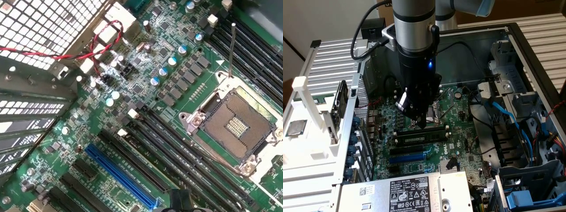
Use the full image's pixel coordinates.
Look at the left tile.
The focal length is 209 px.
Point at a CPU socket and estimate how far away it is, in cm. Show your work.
Pixel: (236, 125)
Opposite edges: (214, 106), (258, 146)
Size in the image = √((258 − 214)² + (146 − 106)²) = 59 px
Real size ≈ 6.0 cm
Distance = focal length × real size / size in the image = 209 × 6.0 / 59 = 21.3 cm
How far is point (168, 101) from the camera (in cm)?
20.8
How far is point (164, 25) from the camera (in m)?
0.212
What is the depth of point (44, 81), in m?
0.185
